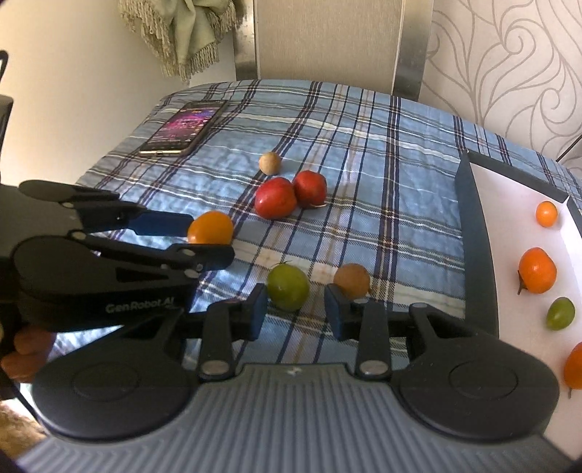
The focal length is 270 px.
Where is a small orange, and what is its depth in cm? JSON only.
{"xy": [213, 227], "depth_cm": 18.5}
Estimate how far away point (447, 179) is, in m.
0.267
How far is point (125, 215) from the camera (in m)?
0.157
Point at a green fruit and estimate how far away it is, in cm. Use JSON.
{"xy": [287, 283], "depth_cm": 15.6}
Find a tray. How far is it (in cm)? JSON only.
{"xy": [500, 197], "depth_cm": 23.8}
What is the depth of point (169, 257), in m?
0.129
